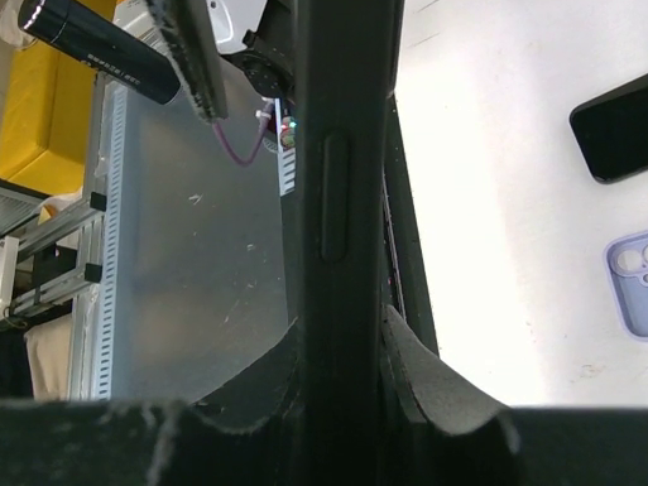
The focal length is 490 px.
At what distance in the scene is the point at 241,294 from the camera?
573mm

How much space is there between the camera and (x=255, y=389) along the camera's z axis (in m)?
0.083

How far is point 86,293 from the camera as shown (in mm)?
789

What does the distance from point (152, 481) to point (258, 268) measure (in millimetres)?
541

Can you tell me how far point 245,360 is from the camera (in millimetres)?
544

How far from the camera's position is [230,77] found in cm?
69.2

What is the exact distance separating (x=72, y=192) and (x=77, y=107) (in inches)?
15.74

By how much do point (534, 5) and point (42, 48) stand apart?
2.356m

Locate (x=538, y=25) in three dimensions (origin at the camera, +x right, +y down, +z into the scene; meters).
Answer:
(0.191, -0.193, 0.428)

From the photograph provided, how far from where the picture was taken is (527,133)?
0.410m

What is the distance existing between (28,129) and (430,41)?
81.90 inches

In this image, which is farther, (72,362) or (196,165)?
(72,362)

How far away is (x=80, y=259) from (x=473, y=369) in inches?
26.84

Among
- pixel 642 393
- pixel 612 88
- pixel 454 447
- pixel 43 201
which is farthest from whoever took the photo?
pixel 43 201

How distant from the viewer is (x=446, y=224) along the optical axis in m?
0.437

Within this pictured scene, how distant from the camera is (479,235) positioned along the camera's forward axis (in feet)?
1.358

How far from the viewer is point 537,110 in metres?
0.410

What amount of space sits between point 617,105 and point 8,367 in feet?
3.394

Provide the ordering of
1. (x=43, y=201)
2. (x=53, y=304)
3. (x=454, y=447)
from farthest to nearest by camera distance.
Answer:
(x=43, y=201) → (x=53, y=304) → (x=454, y=447)

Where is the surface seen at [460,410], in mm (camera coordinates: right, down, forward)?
(20, 24, 69)

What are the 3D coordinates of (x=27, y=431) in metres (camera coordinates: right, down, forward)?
(-0.020, 0.013, 0.033)

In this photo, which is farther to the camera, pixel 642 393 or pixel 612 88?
pixel 612 88

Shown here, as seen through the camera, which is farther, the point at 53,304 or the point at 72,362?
the point at 53,304
